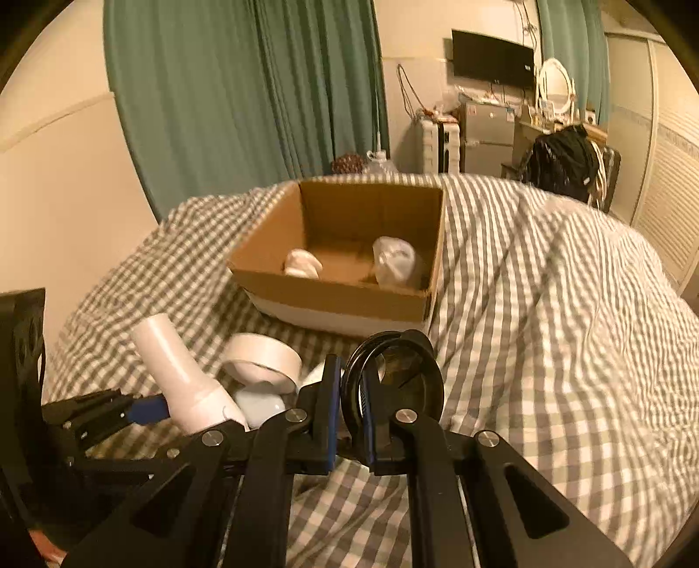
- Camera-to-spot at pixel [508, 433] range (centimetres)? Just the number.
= 12.0
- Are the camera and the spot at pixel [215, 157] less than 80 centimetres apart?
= no
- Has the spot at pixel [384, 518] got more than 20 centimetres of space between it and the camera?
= no
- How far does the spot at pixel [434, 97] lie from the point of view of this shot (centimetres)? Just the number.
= 163.9
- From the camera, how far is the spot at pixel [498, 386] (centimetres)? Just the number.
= 16.7
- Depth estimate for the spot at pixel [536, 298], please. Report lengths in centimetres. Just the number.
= 24.5
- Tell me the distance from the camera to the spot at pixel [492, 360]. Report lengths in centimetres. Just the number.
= 20.3
